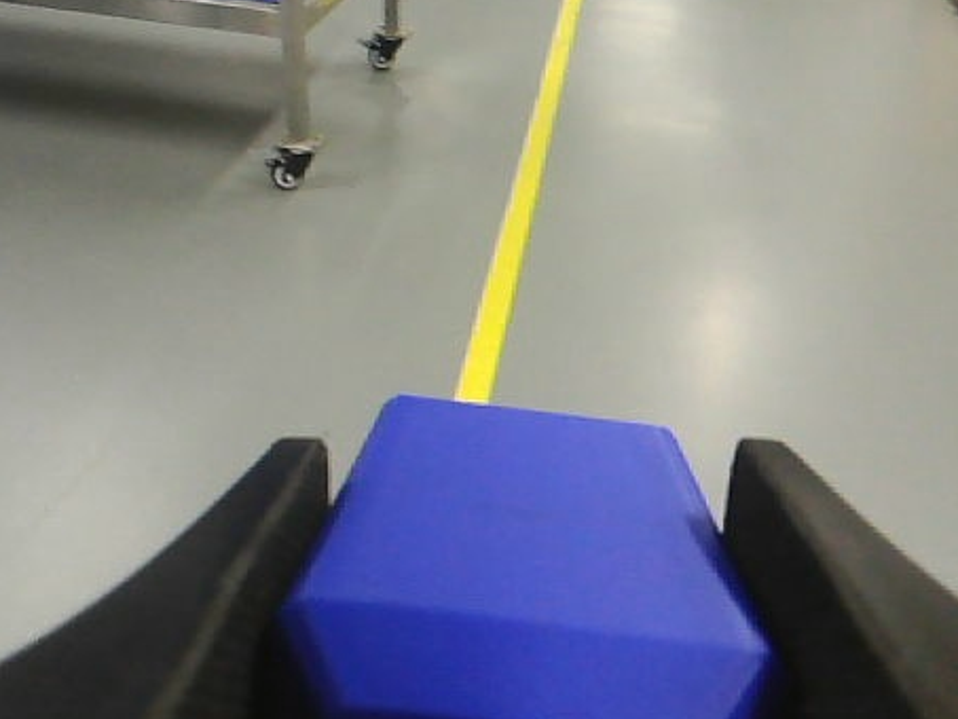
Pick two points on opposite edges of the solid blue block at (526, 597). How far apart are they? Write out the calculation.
Real size ~ 4.4 cm
Edge pixels: (290, 597), (739, 597)
Apparent size = 739 - 290 = 449 px
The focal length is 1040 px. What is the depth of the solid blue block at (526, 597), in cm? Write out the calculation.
Depth = focal length * real size / apparent size = 1040 * 4.4 / 449 = 10.2 cm
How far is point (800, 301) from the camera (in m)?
2.020
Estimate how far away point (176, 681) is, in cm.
7.2
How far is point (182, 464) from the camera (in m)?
1.527
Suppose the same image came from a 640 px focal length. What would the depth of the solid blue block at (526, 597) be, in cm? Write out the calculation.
Depth = focal length * real size / apparent size = 640 * 4.4 / 449 = 6.3 cm
